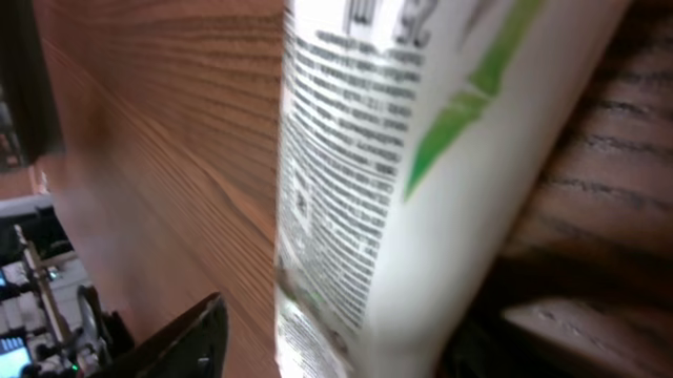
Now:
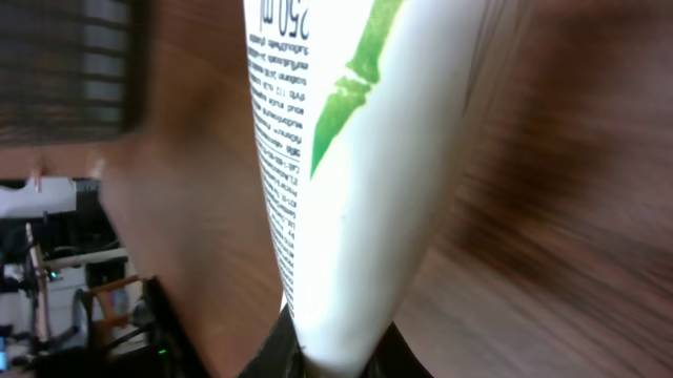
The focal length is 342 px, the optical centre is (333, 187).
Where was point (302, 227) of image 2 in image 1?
moved
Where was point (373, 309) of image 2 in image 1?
moved
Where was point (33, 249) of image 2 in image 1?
[27, 251]
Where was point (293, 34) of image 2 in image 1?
moved
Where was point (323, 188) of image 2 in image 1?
moved
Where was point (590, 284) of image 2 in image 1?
out of view
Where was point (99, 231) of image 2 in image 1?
hidden
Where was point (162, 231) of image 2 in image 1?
[106, 267]
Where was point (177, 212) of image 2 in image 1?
[112, 251]
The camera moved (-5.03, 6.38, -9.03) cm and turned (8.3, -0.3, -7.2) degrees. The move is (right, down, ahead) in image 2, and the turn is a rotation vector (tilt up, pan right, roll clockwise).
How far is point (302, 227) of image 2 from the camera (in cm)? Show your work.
Same point in image 1: it moved, so can't triangulate
Depth ≈ 6.4 cm
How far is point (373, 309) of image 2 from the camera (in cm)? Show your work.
Same point in image 1: it moved, so can't triangulate
Depth ≈ 6.5 cm
